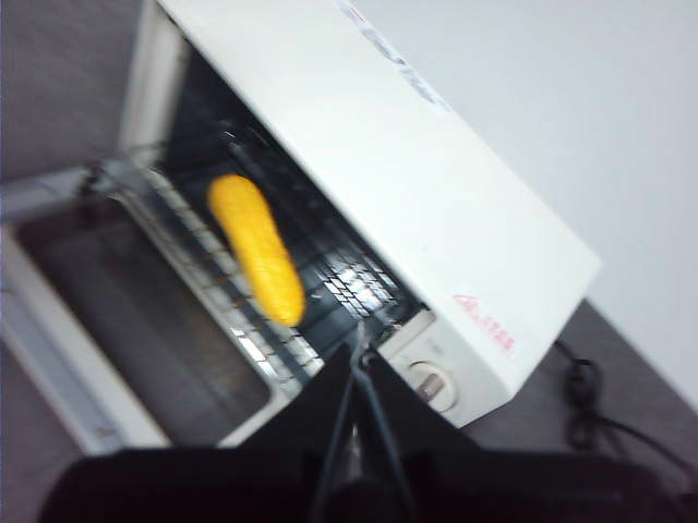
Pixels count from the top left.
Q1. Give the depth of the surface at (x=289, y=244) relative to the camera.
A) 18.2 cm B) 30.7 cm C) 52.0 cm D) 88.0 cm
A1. C

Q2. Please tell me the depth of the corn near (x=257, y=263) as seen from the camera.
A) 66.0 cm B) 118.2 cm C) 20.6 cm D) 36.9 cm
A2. D

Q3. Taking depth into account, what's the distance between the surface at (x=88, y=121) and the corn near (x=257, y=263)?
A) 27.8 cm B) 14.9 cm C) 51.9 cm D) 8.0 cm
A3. A

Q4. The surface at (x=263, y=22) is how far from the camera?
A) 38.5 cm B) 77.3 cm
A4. A

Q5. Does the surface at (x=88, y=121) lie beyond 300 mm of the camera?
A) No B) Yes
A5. B

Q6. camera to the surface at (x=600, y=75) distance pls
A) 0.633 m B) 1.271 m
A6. A

